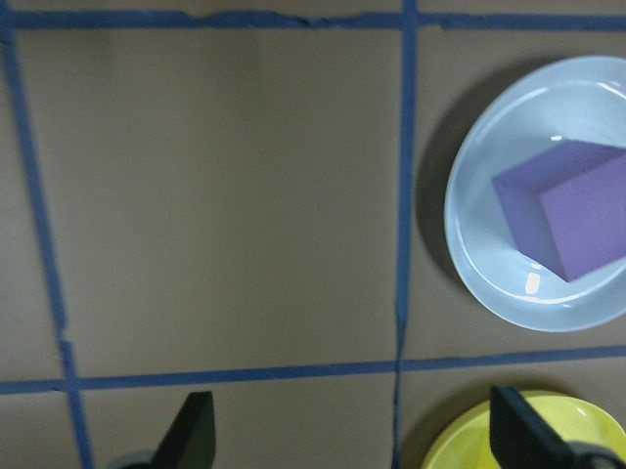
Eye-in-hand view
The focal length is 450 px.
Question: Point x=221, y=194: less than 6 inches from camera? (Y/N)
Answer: N

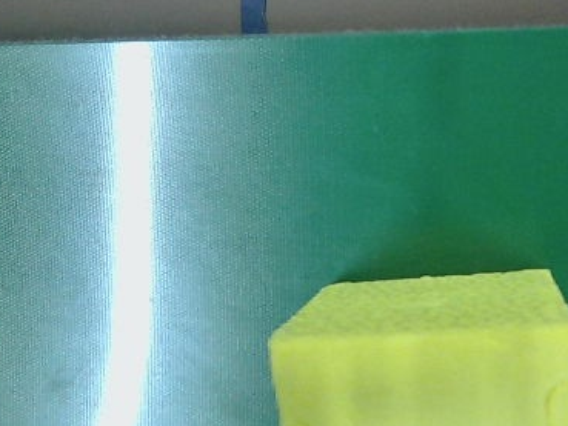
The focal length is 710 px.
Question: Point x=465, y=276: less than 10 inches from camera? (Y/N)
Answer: Y

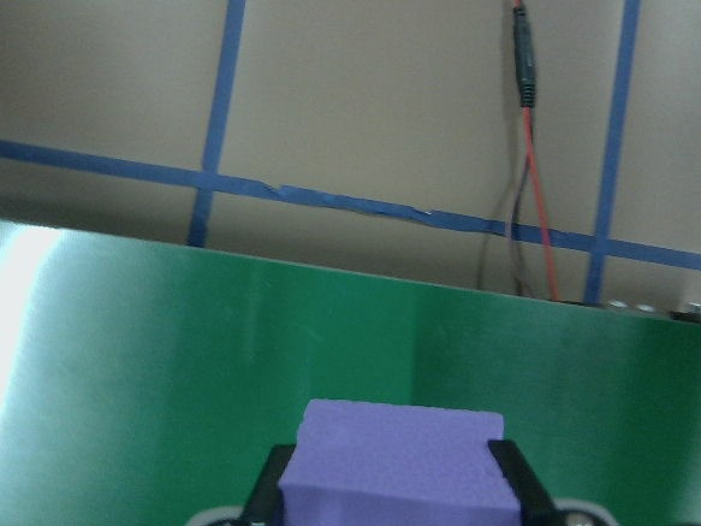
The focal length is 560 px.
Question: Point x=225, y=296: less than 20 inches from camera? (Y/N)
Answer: Y

